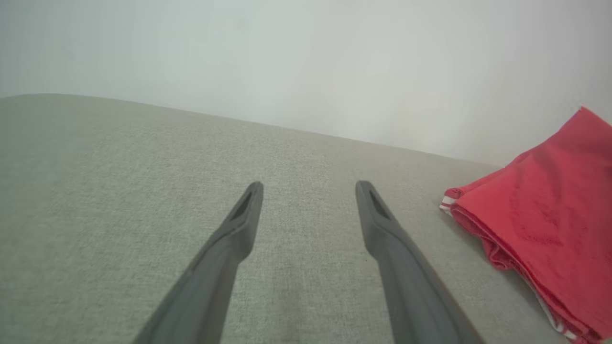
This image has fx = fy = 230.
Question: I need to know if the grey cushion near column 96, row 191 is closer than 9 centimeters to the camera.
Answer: no

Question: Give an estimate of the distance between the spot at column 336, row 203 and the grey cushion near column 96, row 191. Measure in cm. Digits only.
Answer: 21.0

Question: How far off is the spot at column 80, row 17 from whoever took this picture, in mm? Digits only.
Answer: 384

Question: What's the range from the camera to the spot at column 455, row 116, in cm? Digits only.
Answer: 62.8

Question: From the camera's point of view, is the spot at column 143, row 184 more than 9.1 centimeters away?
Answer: yes

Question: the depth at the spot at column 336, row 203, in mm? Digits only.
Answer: 239

